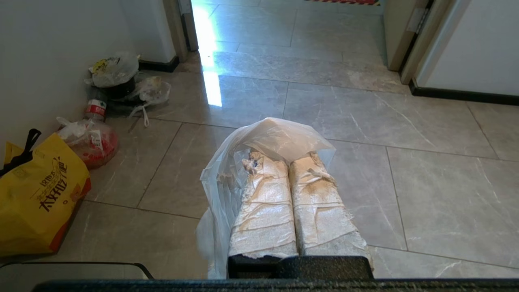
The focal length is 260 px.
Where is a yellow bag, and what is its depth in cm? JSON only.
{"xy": [43, 185], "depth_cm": 68.2}
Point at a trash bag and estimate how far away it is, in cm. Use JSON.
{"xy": [89, 136], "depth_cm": 87.3}
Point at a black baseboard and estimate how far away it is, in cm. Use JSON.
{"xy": [431, 92], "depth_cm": 121.5}
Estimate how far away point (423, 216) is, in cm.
81.7
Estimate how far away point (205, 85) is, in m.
1.283
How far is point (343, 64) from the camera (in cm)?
143.1
